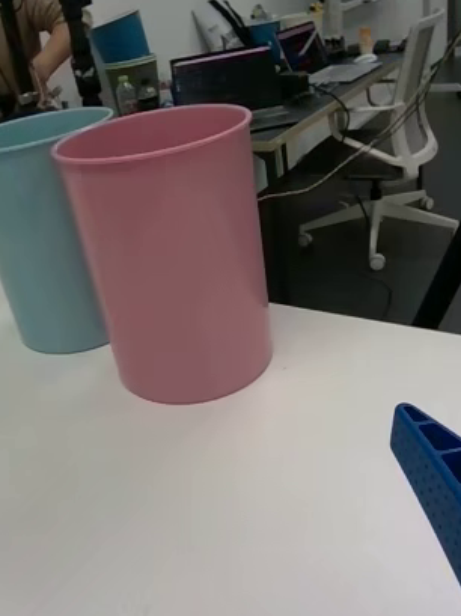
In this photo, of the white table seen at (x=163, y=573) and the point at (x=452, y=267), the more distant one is the point at (x=452, y=267).
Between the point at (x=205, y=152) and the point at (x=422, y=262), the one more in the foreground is the point at (x=205, y=152).
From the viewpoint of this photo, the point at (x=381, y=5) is 3.743 m away.
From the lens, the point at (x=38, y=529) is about 0.407 m away.
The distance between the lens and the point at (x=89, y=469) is 0.452 m.
